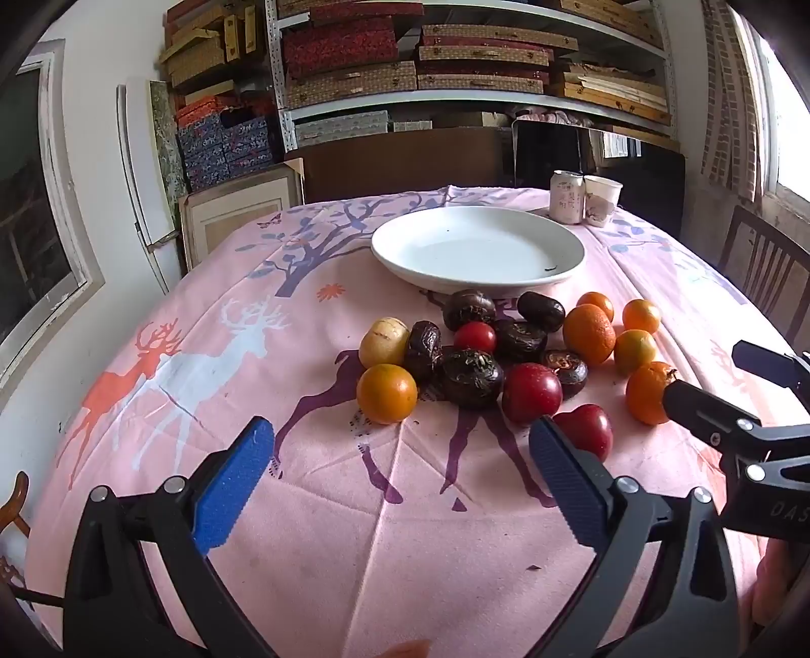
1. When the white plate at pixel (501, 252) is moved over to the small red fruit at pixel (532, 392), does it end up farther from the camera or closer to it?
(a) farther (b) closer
(b) closer
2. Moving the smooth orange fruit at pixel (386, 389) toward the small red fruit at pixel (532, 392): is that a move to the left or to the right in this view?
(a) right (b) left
(a) right
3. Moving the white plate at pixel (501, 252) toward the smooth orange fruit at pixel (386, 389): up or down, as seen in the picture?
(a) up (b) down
(b) down
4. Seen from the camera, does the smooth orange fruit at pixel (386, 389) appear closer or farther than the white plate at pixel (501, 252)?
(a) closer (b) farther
(a) closer
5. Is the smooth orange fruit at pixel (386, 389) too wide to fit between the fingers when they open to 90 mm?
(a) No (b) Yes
(a) No
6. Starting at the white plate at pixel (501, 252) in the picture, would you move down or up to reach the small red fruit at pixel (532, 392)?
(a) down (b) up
(a) down
